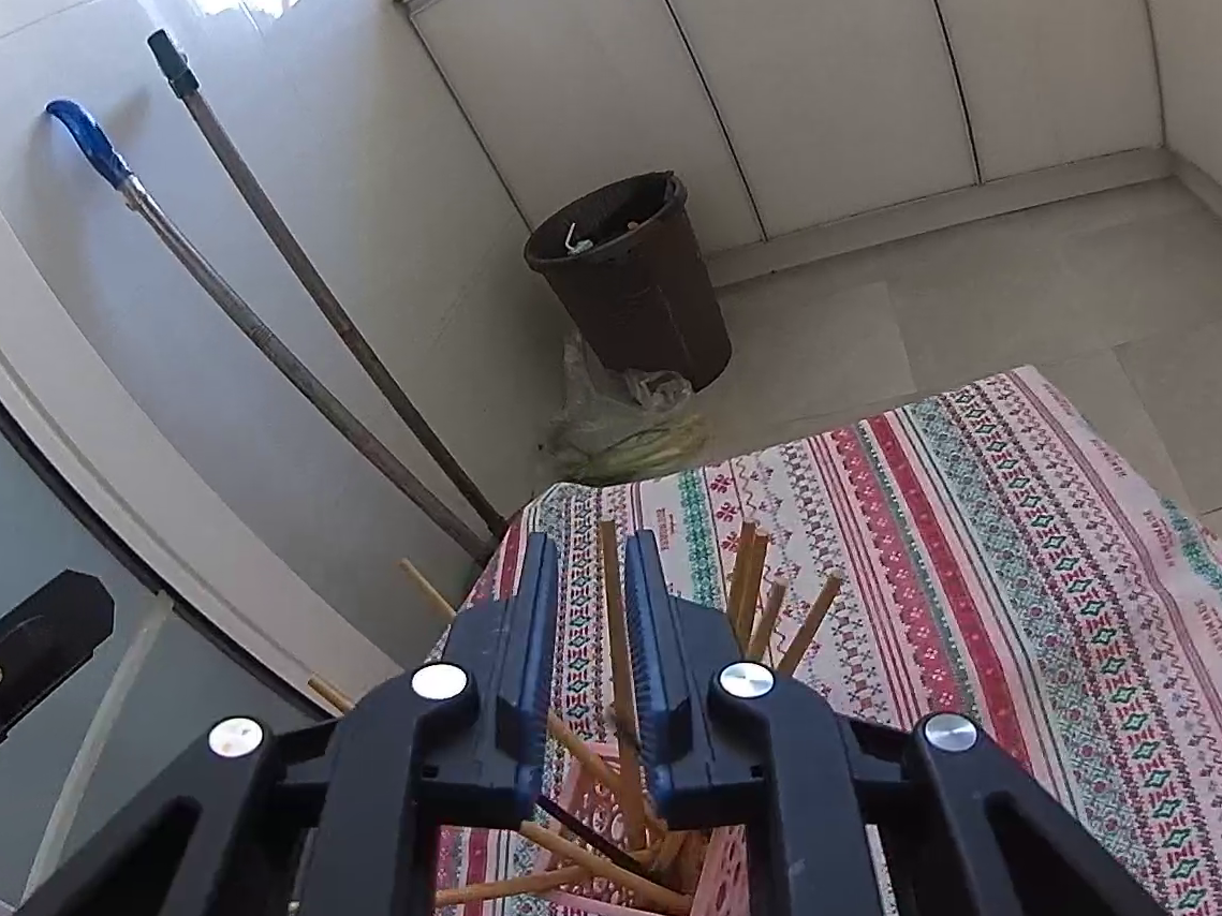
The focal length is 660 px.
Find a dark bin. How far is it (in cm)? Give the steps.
Location: (638, 292)
Endpoints: (567, 311), (706, 271)
Span in the image = sqrt((706 - 567)^2 + (311 - 271)^2) = 145 px
Real span: about 21.5 cm
Distance = focal length * real span / span in the image = 660 * 21.5 / 145 = 97.9 cm
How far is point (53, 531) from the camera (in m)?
0.31
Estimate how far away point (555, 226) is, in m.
1.04
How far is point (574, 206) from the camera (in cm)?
106.6
